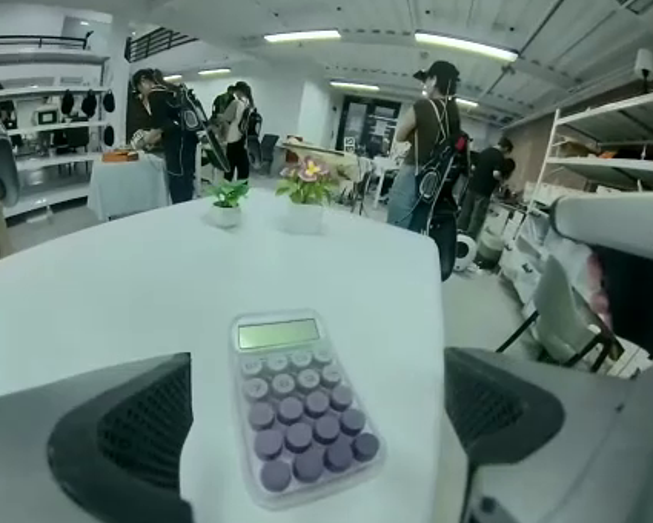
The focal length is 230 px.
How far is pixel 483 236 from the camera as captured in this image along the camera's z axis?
104.24 inches

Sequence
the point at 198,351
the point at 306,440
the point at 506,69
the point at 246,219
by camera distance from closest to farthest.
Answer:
the point at 306,440
the point at 198,351
the point at 246,219
the point at 506,69

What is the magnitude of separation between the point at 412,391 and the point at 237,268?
0.908 feet

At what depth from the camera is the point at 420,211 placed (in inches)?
51.19

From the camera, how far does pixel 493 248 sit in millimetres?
2496

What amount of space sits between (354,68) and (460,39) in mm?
3177

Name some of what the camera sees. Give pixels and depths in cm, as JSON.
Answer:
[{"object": "calculator", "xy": [294, 405], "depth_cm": 15.4}]

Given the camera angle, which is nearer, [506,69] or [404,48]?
[506,69]

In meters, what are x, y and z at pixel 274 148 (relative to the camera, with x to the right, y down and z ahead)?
(-1.208, -2.592, 4.883)

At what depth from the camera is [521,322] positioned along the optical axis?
5.708 feet

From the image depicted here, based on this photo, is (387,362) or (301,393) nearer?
(301,393)

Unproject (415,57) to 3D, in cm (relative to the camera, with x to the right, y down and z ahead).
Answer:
(160.2, -355.0, 305.5)

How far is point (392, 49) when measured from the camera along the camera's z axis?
298.7cm

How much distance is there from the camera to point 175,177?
1.705m

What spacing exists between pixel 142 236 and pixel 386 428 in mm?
460

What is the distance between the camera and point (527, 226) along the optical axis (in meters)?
1.939

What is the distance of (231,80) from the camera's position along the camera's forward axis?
4.376 metres

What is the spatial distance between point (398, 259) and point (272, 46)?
522.5 cm
